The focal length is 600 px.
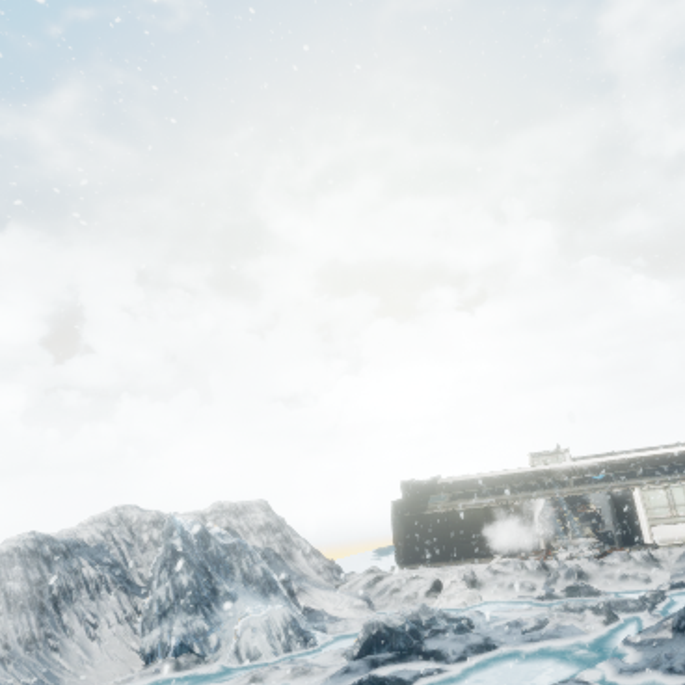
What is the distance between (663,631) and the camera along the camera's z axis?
16.6 meters

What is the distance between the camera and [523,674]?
1708cm

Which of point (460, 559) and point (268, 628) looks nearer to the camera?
point (268, 628)

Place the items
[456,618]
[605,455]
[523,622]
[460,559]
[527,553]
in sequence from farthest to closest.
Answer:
[605,455] > [460,559] > [527,553] > [456,618] > [523,622]

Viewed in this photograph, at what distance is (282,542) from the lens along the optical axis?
1325 inches

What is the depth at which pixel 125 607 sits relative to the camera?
2601 centimetres

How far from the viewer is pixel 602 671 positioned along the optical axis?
15.7 metres

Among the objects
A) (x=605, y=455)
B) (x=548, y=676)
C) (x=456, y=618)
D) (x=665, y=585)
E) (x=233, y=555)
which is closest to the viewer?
(x=548, y=676)

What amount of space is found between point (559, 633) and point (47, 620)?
18.2 metres

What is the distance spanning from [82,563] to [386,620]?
45.7 feet

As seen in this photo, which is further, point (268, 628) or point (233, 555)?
point (233, 555)

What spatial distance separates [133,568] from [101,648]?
521 centimetres

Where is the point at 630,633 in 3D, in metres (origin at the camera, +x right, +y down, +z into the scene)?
(9.42, 9.45, 19.48)

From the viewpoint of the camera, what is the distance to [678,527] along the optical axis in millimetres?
29284

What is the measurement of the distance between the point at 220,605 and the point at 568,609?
13.9 meters

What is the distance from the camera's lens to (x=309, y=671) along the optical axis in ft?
62.8

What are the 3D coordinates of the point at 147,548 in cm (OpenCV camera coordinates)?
(-908, 980, 3035)

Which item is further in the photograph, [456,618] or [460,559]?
[460,559]

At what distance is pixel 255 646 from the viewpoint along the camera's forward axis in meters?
22.4

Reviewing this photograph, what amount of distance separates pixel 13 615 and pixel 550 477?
1046 inches

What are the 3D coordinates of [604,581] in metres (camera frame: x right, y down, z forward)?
(11.64, 10.55, 26.35)

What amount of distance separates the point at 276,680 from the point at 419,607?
17.6 feet

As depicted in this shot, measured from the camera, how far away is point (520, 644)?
62.2 feet
